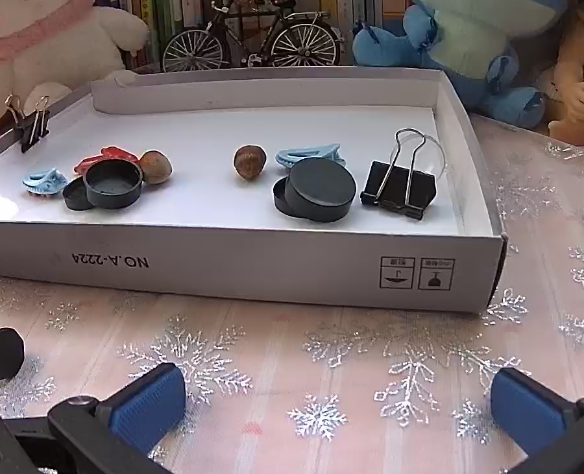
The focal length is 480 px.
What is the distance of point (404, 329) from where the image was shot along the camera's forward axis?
172mm

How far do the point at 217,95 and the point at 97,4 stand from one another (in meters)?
0.209

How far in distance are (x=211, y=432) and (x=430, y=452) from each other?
0.223ft

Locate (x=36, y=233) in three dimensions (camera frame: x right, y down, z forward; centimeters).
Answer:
(-11.1, -0.2, 18.9)

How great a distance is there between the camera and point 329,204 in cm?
22.2

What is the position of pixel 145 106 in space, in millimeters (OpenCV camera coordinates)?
(-127, -112, 391)

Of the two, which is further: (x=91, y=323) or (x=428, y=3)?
(x=428, y=3)

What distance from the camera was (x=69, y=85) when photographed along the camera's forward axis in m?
0.389

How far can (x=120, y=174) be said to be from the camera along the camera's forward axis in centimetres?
26.3

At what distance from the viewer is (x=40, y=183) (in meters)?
0.269

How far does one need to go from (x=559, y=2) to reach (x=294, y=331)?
31.5 cm

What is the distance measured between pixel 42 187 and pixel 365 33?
0.252 metres

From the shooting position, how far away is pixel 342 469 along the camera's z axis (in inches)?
5.07

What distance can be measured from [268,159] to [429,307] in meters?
0.151

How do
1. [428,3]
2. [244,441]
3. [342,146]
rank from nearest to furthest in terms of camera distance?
[244,441] → [342,146] → [428,3]

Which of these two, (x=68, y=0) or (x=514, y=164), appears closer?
(x=514, y=164)

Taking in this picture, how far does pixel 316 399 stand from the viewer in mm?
150

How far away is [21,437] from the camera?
77 mm

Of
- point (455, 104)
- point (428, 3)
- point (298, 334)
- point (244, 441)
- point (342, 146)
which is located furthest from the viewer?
point (428, 3)

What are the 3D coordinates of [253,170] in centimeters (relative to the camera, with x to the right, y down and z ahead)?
(-2.1, -3.7, 26.4)

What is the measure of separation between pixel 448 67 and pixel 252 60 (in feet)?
0.649

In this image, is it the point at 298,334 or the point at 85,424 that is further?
the point at 298,334

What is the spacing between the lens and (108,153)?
29.0cm
